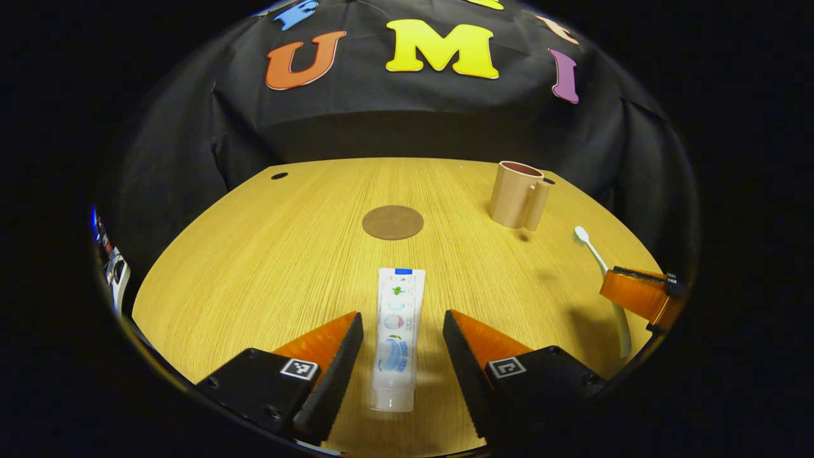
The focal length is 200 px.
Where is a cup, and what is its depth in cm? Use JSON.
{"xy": [521, 188], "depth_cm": 24.1}
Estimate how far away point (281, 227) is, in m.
0.28
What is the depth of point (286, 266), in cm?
21.5
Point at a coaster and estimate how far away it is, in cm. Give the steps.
Position in the image: (394, 221)
Edge pixels: (362, 222), (423, 222)
Apparent size = 423 - 362 = 61 px
True size ≈ 9.0 cm
Distance = focal length * true size / apparent size = 200 * 9.0 / 61 = 29.5 cm
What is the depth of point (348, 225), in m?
0.29
